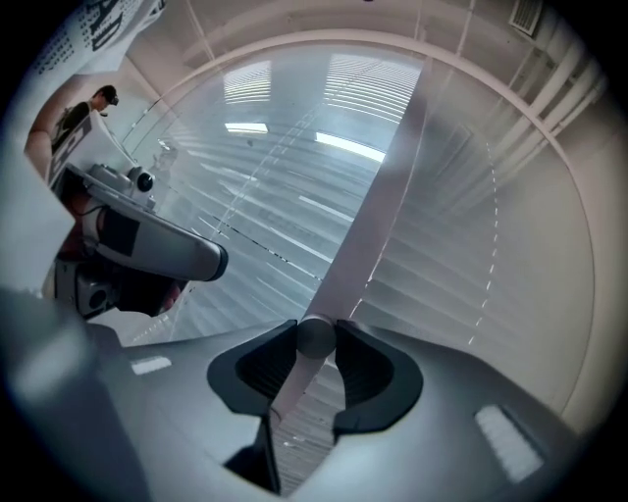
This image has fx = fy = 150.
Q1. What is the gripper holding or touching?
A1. A small round greyish-brown piece

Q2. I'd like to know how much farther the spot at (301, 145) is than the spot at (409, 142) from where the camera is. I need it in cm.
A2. 9.2 centimeters

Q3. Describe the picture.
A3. A fisheye view shows a gripper with black fingers around a small round piece in front of a pale, slatted surface, with another robot arm and a person at the left.

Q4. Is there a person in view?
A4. Yes, a person with dark headwear is partly visible at the upper left.

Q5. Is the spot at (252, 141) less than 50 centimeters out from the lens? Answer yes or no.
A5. yes

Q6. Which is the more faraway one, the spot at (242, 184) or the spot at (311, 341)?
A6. the spot at (242, 184)

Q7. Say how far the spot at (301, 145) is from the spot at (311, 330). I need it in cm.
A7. 26.3 centimeters

